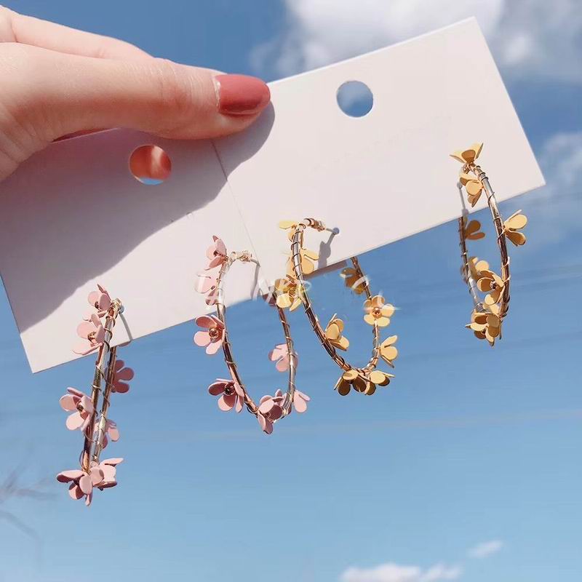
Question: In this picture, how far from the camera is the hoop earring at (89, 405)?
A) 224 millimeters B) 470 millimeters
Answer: A) 224 millimeters

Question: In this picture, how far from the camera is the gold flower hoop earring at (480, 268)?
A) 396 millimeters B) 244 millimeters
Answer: B) 244 millimeters

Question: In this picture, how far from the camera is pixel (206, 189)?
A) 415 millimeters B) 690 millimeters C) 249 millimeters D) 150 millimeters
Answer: C) 249 millimeters

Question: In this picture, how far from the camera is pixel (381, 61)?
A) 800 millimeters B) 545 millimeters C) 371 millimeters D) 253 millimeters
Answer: D) 253 millimeters

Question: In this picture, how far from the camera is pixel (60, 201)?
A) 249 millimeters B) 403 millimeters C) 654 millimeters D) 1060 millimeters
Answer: A) 249 millimeters

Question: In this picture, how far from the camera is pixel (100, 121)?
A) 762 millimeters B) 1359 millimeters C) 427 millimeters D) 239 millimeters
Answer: D) 239 millimeters

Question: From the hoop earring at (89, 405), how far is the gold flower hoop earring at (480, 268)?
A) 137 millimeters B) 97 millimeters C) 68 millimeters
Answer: B) 97 millimeters

